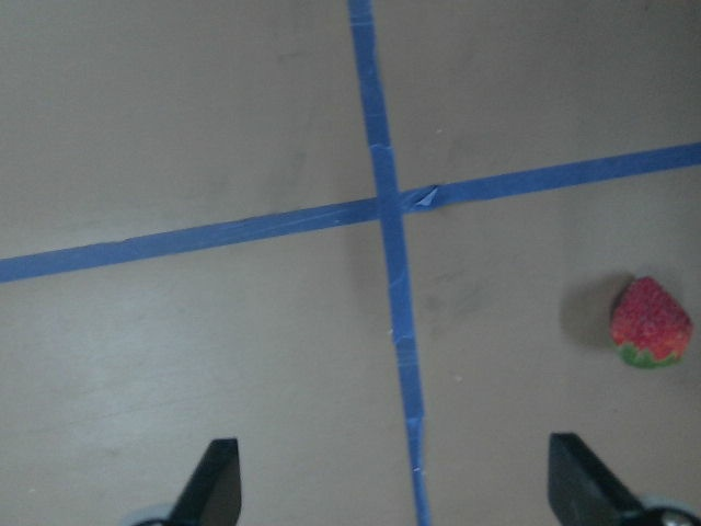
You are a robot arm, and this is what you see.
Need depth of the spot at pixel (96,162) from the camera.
Approximately 21.6 cm.

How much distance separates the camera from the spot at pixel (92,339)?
I'd estimate 22.9 cm.

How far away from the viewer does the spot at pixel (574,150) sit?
Looks like 22.7 cm.

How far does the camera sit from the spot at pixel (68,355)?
Its depth is about 22.9 cm.

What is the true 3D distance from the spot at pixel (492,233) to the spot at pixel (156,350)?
It's about 16.2 cm.

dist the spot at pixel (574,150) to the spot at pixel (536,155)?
About 1.8 cm, straight-line.

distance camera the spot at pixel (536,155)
Approximately 22.7 cm.

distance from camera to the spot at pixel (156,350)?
It's 23.1 cm away.

